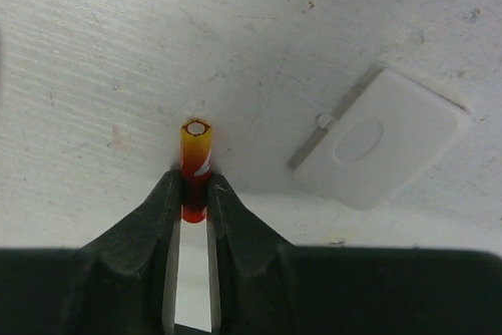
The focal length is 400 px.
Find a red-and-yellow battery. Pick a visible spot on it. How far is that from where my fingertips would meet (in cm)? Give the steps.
Where the fingertips would meet: pixel (193, 180), depth ≈ 14.9 cm
Red-and-yellow battery: pixel (195, 131), depth ≈ 13.2 cm
Ahead = object depth - fingertip depth = 13.2 - 14.9 = -1.7 cm
Right of the fingertips ≈ 0.1 cm
Down from the fingertips ≈ -1.8 cm
Straight-line distance = √(ahead² + right² + down²) = √((-1.7)² + 0.1² + (-1.8)²) = 2.5 cm
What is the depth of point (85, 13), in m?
0.112
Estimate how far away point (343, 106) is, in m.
0.123
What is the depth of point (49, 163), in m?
0.153
